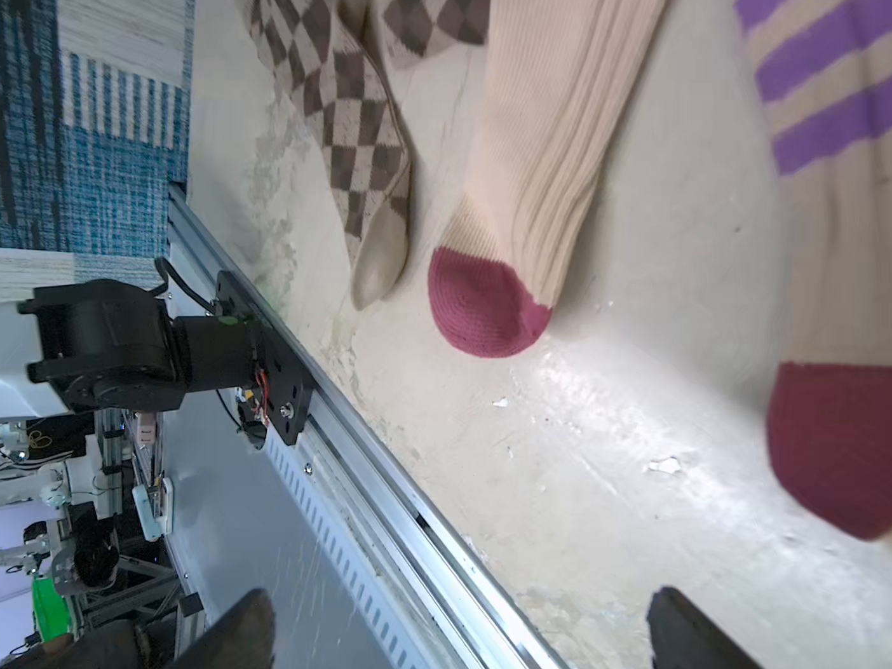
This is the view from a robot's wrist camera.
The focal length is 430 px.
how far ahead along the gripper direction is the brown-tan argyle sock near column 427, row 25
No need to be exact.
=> About 19 centimetres along the axis.
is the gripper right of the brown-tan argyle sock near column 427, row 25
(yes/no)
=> yes
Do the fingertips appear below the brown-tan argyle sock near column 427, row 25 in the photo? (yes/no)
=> Yes.
